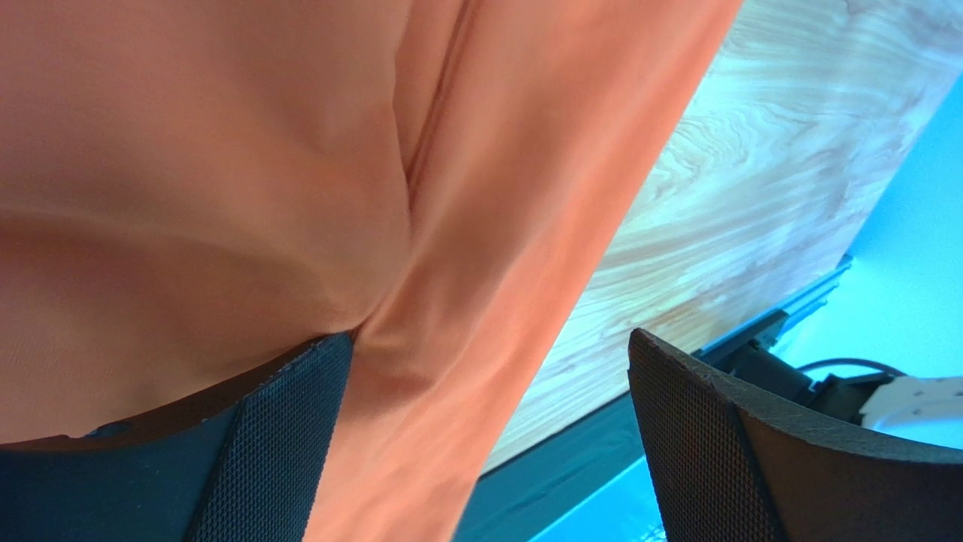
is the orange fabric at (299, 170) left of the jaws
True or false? true
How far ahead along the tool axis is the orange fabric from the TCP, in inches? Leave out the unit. 0.4
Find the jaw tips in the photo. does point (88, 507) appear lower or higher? lower
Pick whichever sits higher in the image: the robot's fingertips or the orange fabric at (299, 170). the orange fabric at (299, 170)
